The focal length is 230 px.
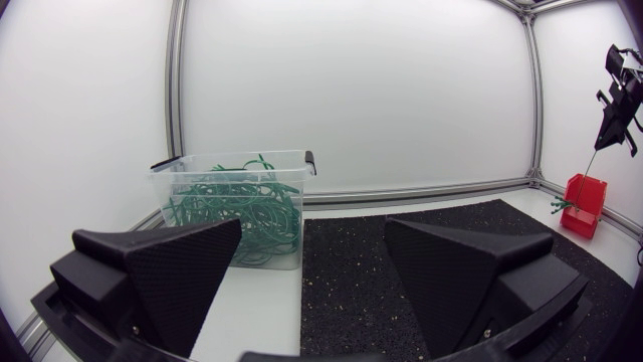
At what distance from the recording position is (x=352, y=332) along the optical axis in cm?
20.5

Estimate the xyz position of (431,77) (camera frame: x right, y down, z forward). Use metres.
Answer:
(0.356, -0.256, 0.578)

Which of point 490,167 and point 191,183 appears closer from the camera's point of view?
point 191,183

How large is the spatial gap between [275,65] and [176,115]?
1.015 ft

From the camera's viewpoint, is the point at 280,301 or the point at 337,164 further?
the point at 337,164

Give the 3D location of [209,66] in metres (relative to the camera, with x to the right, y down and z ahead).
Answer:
(-0.291, -0.275, 0.560)

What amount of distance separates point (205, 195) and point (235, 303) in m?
0.162

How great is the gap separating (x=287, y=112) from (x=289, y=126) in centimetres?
3.8

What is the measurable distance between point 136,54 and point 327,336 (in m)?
0.651

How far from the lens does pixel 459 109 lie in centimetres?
59.9

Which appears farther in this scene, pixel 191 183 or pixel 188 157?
pixel 188 157

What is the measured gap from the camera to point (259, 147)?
0.613 m

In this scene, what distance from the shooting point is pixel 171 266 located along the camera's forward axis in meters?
0.052

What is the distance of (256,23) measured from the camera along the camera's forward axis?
1.761 feet

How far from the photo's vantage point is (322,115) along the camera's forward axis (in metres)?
0.598

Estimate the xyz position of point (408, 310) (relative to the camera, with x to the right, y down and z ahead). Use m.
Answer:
(0.122, 0.185, 0.227)

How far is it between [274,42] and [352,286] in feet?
1.934

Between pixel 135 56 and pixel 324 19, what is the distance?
0.503m

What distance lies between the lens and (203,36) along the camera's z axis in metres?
0.538

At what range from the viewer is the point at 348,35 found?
1.808ft

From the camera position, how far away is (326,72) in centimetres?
57.4

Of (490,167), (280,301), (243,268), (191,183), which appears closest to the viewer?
(280,301)

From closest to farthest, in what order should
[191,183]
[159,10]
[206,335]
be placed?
[206,335]
[191,183]
[159,10]
